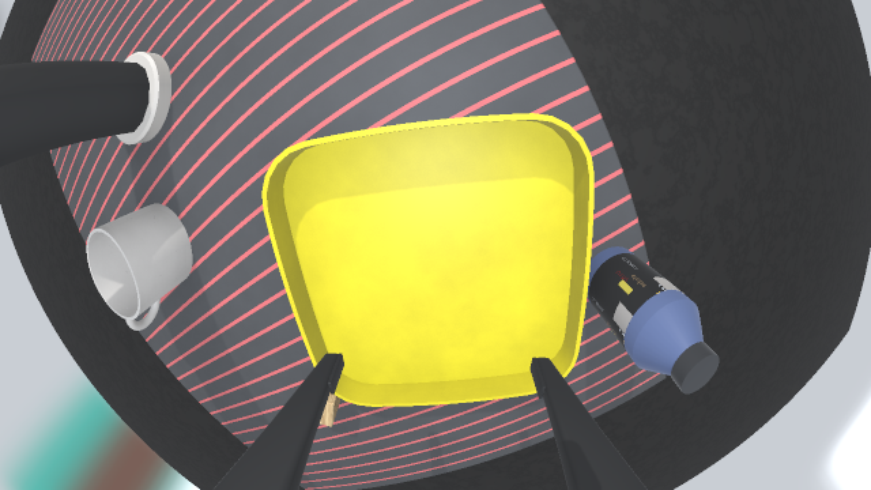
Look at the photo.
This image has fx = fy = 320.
the mug at [147, 256] vertical displacement from TCP boresight, wrist camera = 1.8 centimeters up
the spot at [385, 85] up/down from approach axis (gripper frame) = 12.6 centimeters up
shift to point the gripper at the spot at [498, 253] = 4.6 centimeters right, 0.1 centimeters up
the bottle at [651, 319] horizontal side vs hand = right
the spot at [385, 85] side relative to gripper (left/right) = left
the spot at [545, 192] left-right offset from the jaws = 7.8 centimeters right
gap fingertips the tray at [437, 253] = 11.9 centimeters
